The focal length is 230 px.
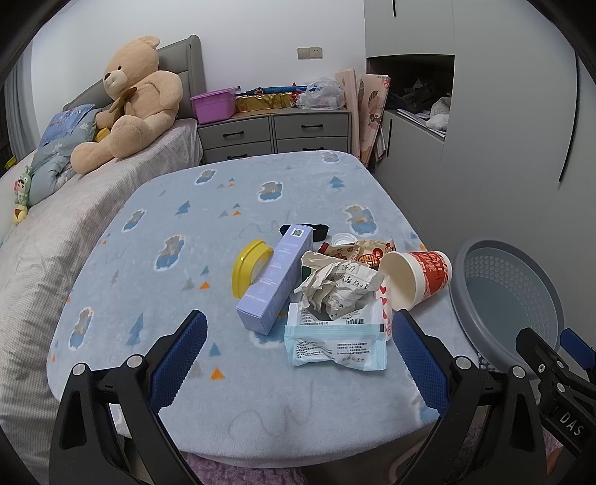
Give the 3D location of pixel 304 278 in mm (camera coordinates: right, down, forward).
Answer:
(7, 30, 286)

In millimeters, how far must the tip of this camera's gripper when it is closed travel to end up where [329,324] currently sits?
92

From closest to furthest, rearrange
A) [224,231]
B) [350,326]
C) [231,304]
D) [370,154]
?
1. [350,326]
2. [231,304]
3. [224,231]
4. [370,154]

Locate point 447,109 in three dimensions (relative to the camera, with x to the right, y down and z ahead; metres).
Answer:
(0.698, -0.682, 0.744)

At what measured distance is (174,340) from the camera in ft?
0.261

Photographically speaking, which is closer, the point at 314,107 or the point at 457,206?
the point at 457,206

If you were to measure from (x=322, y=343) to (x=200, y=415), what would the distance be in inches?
5.98

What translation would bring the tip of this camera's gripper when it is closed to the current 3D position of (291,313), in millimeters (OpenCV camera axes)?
(-8, 31, 121)

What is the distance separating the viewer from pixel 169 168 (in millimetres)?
870

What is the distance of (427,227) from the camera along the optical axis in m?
0.900

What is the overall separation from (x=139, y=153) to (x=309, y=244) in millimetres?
930

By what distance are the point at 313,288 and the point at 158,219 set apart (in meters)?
0.406

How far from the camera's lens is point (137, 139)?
67.8 cm

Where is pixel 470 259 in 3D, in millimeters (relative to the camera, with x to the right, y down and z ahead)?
(302, 8, 323)

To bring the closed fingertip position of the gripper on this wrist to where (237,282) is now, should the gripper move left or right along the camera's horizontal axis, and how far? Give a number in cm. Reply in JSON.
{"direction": "left", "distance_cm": 6.8}

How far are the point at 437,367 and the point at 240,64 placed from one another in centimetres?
179.4

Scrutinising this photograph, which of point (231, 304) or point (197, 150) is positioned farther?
point (197, 150)

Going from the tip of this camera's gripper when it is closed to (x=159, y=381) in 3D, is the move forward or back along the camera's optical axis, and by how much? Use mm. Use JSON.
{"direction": "back", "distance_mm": 70}

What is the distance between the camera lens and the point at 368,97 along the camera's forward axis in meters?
1.199

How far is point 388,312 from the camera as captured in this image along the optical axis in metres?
0.238

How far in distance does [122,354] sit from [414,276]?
376mm

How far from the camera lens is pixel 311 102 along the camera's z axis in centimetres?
116.4

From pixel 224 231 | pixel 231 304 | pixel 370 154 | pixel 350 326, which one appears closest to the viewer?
pixel 350 326

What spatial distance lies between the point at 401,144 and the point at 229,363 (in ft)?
3.986

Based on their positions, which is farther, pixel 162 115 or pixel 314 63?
pixel 314 63

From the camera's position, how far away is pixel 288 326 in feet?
0.793

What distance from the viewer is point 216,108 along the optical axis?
1.069m
